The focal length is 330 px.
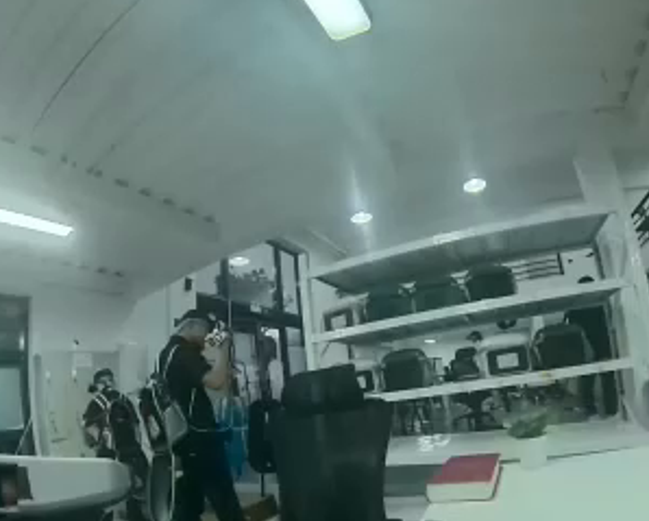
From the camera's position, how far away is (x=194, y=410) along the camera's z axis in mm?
1807

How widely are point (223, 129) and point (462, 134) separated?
66.11 inches

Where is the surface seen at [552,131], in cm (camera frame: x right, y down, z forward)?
(159.9, -108.5, 214.1)

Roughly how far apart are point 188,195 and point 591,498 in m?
3.282

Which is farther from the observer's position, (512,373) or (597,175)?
(597,175)

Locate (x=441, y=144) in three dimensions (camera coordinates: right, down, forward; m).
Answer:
(0.859, -0.944, 2.543)

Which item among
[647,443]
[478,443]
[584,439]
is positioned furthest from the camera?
[478,443]

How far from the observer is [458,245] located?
1.842 meters

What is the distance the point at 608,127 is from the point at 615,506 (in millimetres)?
2656

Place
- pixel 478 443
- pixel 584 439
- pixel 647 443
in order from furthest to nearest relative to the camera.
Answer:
1. pixel 478 443
2. pixel 584 439
3. pixel 647 443

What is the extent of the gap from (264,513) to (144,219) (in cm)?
267.8

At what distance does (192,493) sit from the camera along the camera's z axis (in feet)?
5.660

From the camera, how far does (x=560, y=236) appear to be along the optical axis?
172.7cm

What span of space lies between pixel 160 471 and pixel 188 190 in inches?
85.20

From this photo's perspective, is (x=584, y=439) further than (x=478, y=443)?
No

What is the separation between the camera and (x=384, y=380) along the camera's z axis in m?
1.852

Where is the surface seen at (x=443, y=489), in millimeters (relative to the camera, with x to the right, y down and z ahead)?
(258, 528, 604)

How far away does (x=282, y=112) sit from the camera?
2251 mm

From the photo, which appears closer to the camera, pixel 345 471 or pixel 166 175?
pixel 345 471

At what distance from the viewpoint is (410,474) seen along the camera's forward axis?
2.006 meters

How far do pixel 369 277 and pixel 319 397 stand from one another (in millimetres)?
1252

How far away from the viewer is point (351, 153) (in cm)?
265.8

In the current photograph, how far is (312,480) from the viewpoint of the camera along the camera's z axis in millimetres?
1033
